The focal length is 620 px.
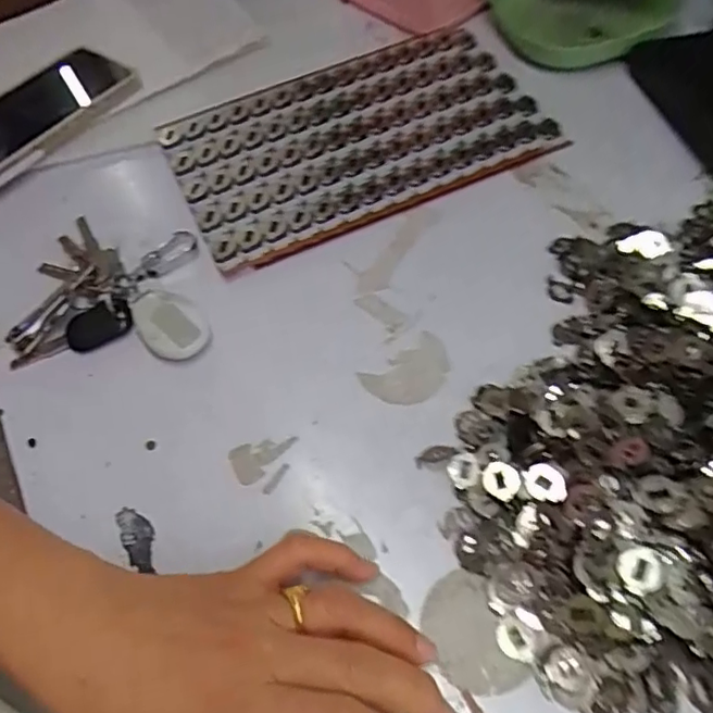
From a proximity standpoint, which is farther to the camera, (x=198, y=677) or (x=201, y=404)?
(x=201, y=404)

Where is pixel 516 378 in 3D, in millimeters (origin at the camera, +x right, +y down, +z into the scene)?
(92, 13, 357)

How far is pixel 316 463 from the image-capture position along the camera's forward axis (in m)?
0.339

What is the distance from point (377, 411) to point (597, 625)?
152mm

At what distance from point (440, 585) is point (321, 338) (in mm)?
157

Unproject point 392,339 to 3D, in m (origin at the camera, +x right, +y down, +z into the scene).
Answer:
(0.022, -0.010, 0.378)

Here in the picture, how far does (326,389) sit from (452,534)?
4.22 inches

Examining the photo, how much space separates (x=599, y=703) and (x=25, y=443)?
0.324m

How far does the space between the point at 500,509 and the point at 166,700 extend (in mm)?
171

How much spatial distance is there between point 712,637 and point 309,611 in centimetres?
16.8

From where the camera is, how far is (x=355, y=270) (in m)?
0.407

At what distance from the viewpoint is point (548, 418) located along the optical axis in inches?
12.62

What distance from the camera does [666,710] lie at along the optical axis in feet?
0.863

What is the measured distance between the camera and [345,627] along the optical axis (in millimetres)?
260

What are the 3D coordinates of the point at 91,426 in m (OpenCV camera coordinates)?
(-0.155, 0.041, 0.362)

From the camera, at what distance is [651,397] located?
307mm

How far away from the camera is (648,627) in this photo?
274 mm

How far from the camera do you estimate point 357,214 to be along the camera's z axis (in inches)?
16.52

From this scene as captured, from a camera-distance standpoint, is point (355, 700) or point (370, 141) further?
point (370, 141)

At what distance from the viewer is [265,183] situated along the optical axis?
17.19 inches

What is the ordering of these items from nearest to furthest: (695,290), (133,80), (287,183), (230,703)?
(230,703), (695,290), (287,183), (133,80)

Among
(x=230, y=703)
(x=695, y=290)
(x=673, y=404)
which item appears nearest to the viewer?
(x=230, y=703)
